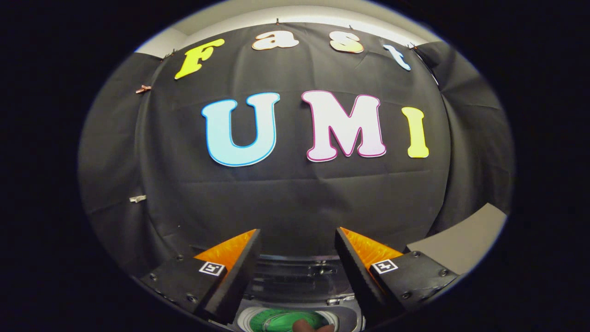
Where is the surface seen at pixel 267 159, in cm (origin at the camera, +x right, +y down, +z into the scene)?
(-11.5, -5.6, 55.3)

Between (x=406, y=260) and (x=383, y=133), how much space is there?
0.63 meters

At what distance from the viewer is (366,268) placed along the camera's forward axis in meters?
0.07

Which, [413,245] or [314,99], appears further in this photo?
[314,99]

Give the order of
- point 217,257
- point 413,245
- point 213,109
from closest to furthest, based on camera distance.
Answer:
1. point 217,257
2. point 413,245
3. point 213,109

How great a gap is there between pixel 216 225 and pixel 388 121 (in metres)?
0.94

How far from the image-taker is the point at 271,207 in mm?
575

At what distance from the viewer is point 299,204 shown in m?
0.58

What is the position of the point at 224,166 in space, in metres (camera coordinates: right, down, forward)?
(-0.293, -0.028, 0.546)

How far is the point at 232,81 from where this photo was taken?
1.608 ft

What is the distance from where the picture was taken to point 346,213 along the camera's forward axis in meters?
0.59

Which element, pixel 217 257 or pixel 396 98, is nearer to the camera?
pixel 217 257

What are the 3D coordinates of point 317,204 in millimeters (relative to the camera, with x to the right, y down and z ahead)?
(77, 143, 582)

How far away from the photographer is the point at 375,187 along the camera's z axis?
1.918ft

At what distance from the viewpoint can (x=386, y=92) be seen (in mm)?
525

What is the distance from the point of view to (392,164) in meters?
0.57

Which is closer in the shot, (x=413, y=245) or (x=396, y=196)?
(x=413, y=245)

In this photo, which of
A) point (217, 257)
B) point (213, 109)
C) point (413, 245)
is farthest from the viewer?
point (213, 109)

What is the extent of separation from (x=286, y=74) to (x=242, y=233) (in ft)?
2.63

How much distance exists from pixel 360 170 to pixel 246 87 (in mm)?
613

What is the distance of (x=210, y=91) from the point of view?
488 millimetres

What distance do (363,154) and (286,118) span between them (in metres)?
0.35

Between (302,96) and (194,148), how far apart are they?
0.51 meters
